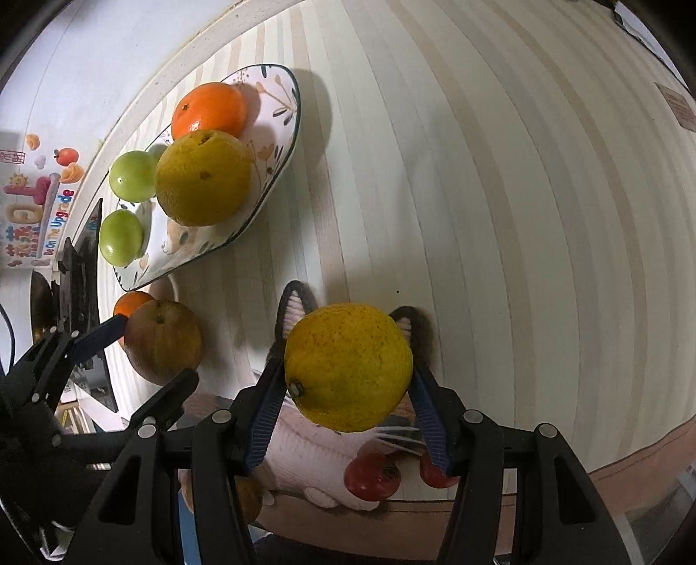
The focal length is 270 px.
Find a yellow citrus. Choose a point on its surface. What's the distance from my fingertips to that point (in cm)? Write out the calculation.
Where the fingertips would meet: pixel (348, 370), depth ≈ 12.9 cm
Yellow citrus: pixel (348, 366), depth ≈ 8.9 cm
Ahead = object depth - fingertip depth = 8.9 - 12.9 = -4.0 cm
Right of the fingertips ≈ 0.0 cm
Down from the fingertips ≈ -1.3 cm
Distance = √(ahead² + right² + down²) = √((-4.0)² + 0.0² + (-1.3)²) = 4.2 cm
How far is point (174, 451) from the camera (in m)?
0.06
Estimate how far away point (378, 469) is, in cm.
12.1
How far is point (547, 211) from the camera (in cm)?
10.4
